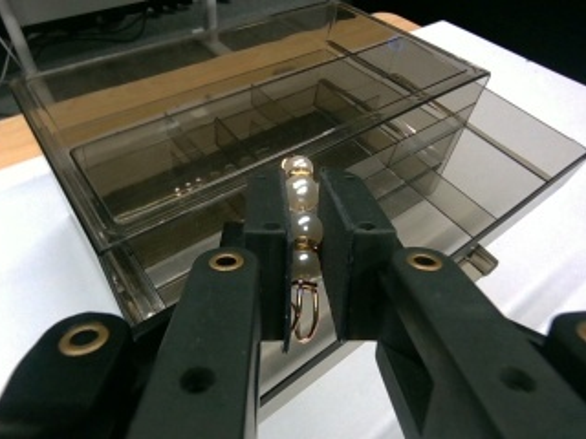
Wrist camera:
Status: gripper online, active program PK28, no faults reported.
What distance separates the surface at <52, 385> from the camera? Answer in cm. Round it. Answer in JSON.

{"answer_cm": 5}

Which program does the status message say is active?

The active program is PK28.

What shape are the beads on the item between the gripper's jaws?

The beads are round.

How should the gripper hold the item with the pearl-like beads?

Gently, without crushing the beads.

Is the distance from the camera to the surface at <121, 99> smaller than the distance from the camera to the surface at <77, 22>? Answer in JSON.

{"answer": true}

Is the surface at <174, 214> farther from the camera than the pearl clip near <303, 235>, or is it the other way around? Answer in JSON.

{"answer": "surface at <174, 214>"}

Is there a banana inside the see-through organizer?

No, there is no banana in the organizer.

